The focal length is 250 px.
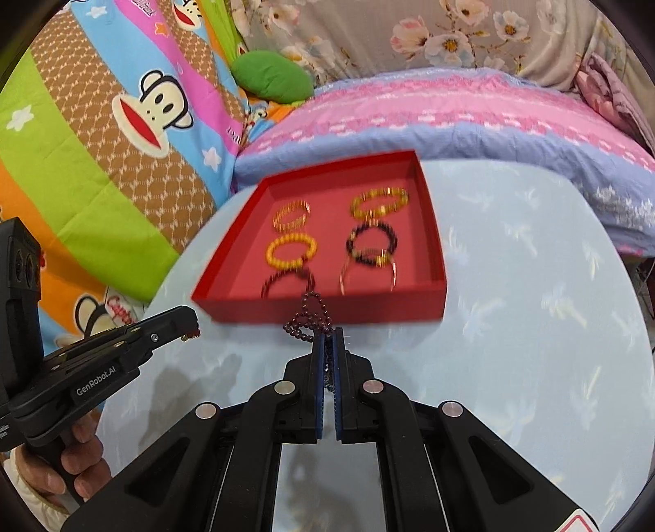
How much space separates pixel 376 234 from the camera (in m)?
0.285

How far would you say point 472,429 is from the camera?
0.056 m

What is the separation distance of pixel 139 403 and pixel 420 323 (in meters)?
0.340

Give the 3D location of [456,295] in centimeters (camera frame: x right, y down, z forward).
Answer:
(11.4, 1.8, 20.5)

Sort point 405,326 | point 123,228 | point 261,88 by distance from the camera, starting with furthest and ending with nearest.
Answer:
point 261,88, point 123,228, point 405,326

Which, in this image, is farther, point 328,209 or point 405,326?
point 328,209

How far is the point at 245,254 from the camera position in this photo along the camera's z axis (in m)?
0.332

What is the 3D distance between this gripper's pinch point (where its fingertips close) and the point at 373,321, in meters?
0.087

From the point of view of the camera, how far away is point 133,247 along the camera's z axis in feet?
1.103

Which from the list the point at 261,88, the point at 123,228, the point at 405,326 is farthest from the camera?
the point at 261,88

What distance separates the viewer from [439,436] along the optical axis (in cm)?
6.1

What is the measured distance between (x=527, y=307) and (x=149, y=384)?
420 mm

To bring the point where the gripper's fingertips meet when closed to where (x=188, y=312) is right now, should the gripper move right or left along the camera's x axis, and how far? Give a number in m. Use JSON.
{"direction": "left", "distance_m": 0.100}

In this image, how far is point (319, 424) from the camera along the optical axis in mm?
68

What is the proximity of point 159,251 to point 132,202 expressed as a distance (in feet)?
0.347

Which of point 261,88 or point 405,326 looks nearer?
point 405,326

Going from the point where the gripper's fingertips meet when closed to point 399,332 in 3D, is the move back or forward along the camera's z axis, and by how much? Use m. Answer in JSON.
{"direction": "forward", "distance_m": 0.072}

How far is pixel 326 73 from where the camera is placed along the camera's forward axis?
2.994ft

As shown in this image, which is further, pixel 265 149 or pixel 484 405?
pixel 265 149

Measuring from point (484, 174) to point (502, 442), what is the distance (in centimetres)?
36.8

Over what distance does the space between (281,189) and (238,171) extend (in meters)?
0.229

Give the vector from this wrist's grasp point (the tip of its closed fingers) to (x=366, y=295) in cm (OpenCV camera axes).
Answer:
(2.6, -2.3, 4.9)

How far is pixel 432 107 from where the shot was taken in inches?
18.34

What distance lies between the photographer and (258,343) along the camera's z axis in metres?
0.238

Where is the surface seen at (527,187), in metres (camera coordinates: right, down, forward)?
(0.281, -0.125, 0.259)

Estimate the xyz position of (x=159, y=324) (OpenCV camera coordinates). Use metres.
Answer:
(-0.108, 0.032, 0.135)

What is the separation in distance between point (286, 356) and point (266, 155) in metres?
0.461
